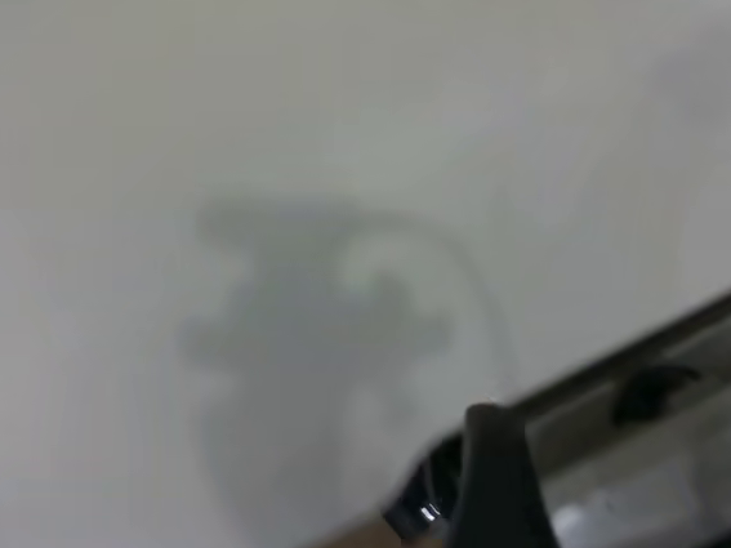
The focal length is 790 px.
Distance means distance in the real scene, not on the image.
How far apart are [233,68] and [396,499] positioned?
0.971ft

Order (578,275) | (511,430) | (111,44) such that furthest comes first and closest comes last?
(578,275), (111,44), (511,430)

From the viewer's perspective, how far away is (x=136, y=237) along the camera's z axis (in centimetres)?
49.5

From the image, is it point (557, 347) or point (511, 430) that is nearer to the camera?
point (511, 430)

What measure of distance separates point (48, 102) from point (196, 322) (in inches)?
6.34

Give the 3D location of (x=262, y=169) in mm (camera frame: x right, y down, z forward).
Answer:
(-65, -66, 499)

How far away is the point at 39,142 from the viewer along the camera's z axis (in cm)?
48.7

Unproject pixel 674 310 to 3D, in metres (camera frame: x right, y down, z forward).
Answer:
(0.205, 0.024, 0.527)

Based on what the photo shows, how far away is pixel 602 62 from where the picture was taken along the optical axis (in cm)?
51.1

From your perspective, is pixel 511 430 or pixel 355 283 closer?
pixel 511 430

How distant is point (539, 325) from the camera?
52.0cm

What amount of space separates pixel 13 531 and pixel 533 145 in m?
0.411

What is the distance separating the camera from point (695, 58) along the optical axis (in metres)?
0.515

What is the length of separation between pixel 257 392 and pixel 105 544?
13.6cm

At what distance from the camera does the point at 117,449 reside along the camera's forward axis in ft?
1.651

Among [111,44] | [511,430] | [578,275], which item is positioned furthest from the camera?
[578,275]

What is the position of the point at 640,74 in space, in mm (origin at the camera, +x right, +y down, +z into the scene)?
(177, -129, 514)

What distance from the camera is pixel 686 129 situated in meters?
0.518

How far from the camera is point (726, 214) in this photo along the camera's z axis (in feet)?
1.720

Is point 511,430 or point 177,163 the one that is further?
point 177,163

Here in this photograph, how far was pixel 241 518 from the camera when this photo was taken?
1.685 feet

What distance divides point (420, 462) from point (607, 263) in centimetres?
18.0

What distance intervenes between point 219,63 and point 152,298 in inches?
6.00
